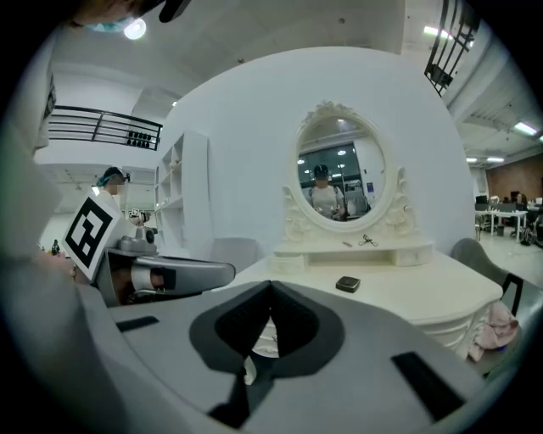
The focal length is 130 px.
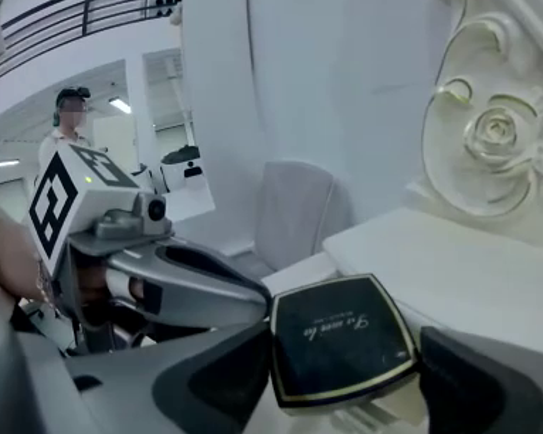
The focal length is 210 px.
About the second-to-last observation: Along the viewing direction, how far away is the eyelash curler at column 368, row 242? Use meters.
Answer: 0.423
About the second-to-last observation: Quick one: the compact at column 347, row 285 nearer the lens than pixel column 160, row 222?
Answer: Yes
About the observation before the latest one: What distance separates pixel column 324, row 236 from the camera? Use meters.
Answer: 0.537
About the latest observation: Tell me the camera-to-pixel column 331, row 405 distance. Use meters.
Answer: 0.074
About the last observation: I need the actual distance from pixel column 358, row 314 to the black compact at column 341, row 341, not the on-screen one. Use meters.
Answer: 0.016
